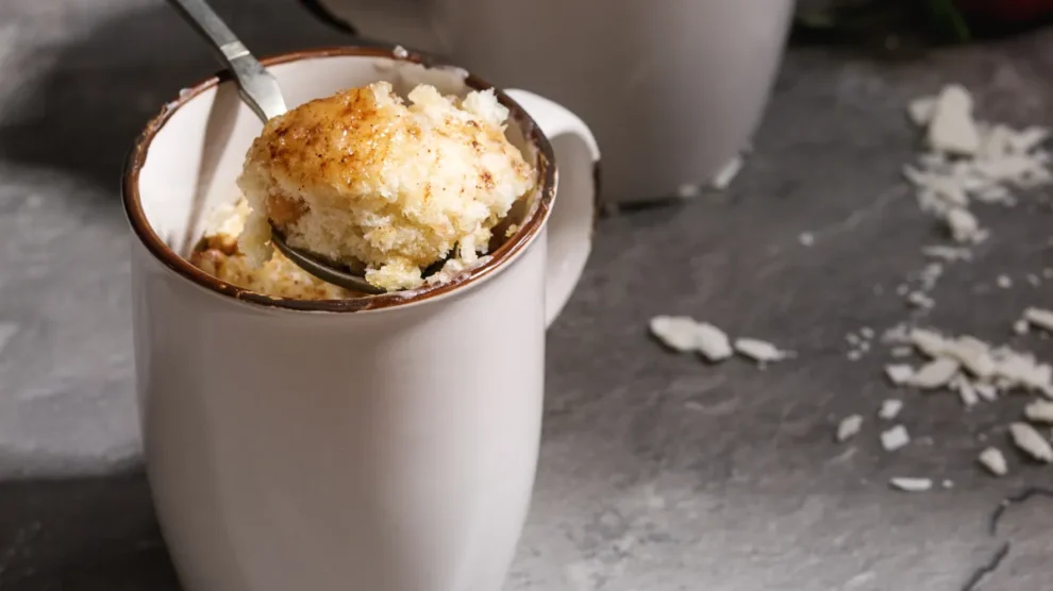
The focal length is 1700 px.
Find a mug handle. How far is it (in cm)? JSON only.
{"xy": [567, 196], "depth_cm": 38.1}
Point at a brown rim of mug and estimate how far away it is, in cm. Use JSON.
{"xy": [364, 301], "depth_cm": 29.9}
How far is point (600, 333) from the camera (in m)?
0.450
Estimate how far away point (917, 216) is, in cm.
49.7
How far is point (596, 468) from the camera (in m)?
0.410
